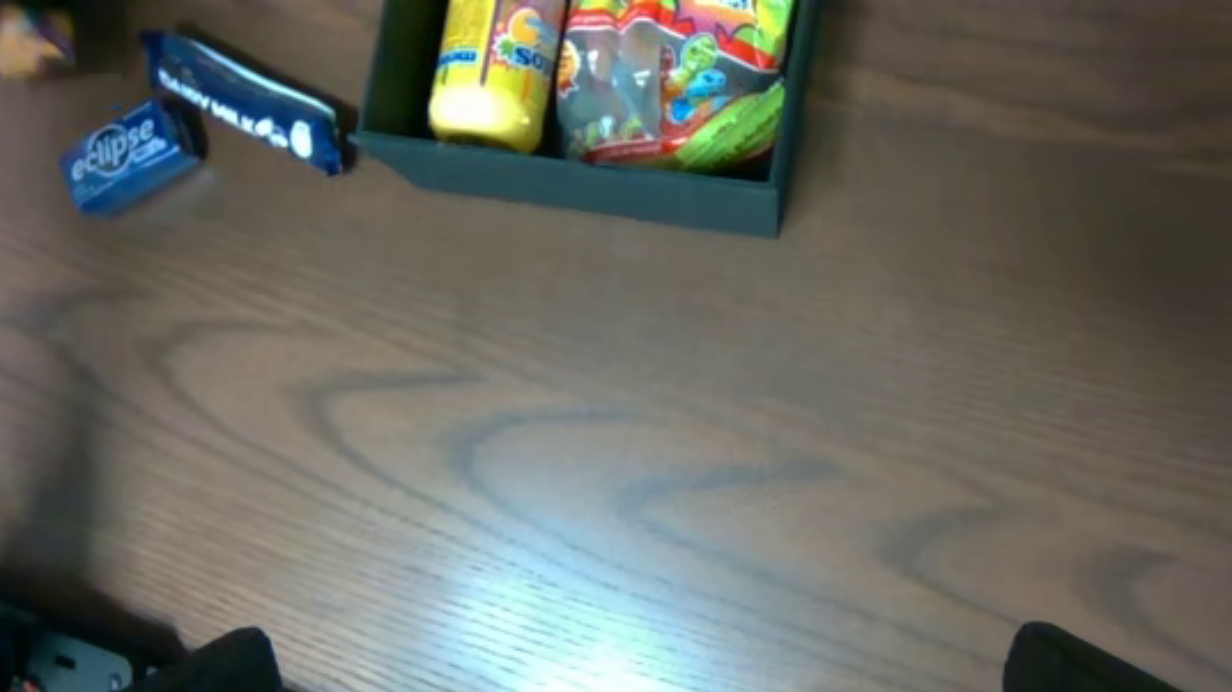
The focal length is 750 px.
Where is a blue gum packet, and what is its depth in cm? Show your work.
Location: (247, 100)
Endpoints: (231, 125), (257, 74)
Size in the image = √((257 − 231)² + (125 − 74)²) = 57 px
Physical size ≈ 3.3 cm
Distance = focal length × physical size ÷ size in the image = 750 × 3.3 ÷ 57 = 43.4 cm
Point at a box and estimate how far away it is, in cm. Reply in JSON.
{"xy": [711, 203], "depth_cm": 34.9}
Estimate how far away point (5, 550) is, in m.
0.466
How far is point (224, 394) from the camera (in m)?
0.442
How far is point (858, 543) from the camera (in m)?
0.374
